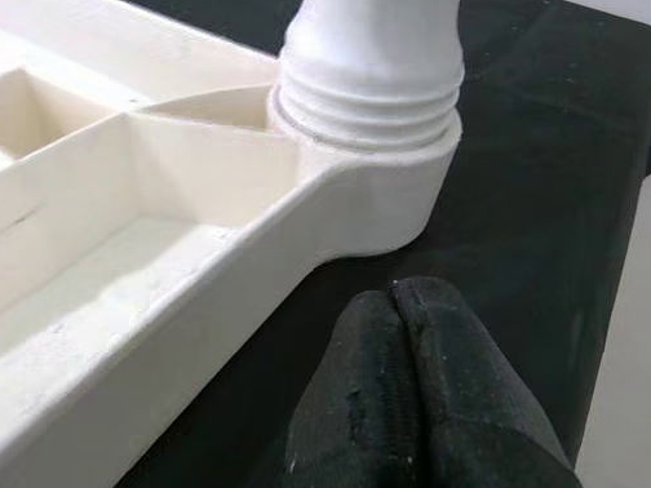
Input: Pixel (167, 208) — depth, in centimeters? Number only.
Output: 21
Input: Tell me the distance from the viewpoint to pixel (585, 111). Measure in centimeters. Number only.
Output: 30
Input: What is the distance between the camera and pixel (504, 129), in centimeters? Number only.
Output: 28
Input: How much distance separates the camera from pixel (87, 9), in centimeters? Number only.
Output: 23
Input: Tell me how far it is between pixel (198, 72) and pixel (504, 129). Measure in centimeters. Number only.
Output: 16
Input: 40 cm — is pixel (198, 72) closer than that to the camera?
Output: Yes.
